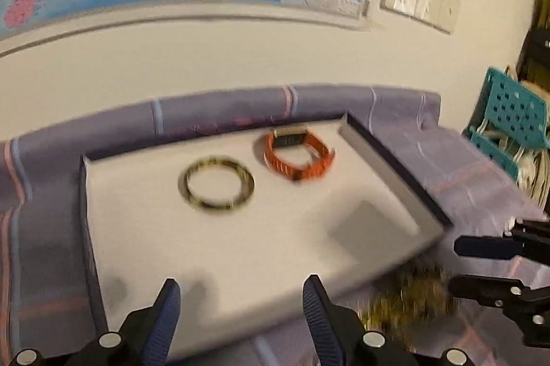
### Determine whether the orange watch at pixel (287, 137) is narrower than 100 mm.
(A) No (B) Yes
(B)

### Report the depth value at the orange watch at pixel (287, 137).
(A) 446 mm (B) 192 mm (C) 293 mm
(C)

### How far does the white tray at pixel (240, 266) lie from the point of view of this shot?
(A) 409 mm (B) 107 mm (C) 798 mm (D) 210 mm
(D)

